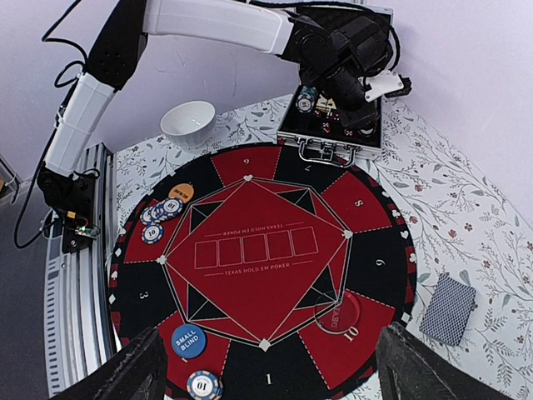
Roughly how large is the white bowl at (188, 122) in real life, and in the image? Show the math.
Real size ≈ 11.2 cm
Edges: (165, 137), (215, 112)
Apparent size = √((215 − 165)² + (137 − 112)²) = 56 px
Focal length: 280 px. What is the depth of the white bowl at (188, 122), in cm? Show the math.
Depth = focal length × real size ÷ apparent size = 280 × 11.2 ÷ 56 = 56.0 cm
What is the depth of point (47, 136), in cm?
55.4
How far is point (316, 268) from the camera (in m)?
0.389
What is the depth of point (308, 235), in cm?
42.4
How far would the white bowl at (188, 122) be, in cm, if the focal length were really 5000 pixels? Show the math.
Depth = focal length × real size ÷ apparent size = 5000 × 11.2 ÷ 56 = 1000.0 cm
